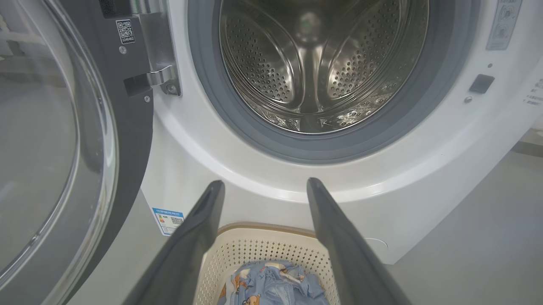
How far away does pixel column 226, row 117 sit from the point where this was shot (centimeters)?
approximately 29.8 centimeters
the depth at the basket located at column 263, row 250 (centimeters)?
approximately 45.4 centimeters
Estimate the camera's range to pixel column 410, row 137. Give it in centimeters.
approximately 29.6 centimeters
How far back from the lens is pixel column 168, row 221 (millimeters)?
approximately 451 millimeters
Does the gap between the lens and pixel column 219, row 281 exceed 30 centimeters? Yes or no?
yes
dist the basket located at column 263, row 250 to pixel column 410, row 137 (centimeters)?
approximately 35.8 centimeters
